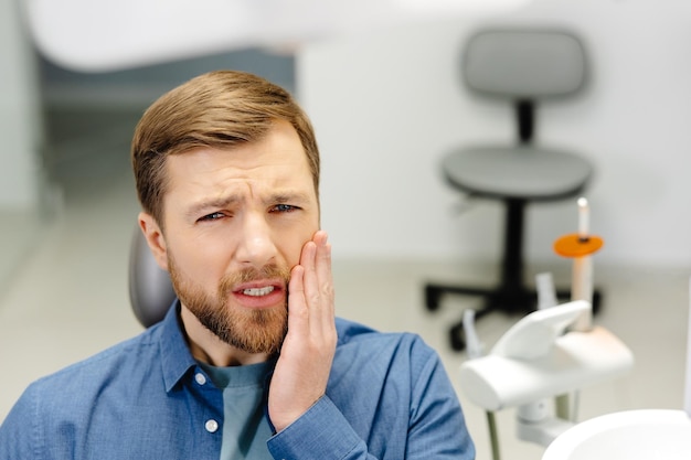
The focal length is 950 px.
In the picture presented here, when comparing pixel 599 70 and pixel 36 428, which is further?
pixel 599 70

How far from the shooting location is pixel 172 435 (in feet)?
3.60

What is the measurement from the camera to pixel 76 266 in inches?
143

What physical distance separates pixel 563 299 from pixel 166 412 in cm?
220

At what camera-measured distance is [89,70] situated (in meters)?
0.44

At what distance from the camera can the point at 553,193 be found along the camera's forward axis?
9.18 ft

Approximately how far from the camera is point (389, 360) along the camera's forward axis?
1159mm

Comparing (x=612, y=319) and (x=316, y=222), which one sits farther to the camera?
(x=612, y=319)

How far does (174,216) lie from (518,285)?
2.21 meters

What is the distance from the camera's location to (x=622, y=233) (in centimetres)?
342

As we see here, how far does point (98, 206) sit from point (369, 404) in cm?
341

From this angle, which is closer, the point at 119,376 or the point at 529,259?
the point at 119,376

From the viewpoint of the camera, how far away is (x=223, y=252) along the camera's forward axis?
999 millimetres

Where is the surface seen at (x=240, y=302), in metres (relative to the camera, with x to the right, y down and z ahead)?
(-0.11, 0.08, 1.01)

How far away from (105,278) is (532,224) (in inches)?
62.7

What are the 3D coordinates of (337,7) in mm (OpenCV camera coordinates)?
(-4, -117, 499)

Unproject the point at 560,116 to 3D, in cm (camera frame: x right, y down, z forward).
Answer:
(75, -40, 331)

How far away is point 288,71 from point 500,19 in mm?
2692

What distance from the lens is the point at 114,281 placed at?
137 inches

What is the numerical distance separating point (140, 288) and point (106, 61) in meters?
0.95

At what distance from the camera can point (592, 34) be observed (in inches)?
127
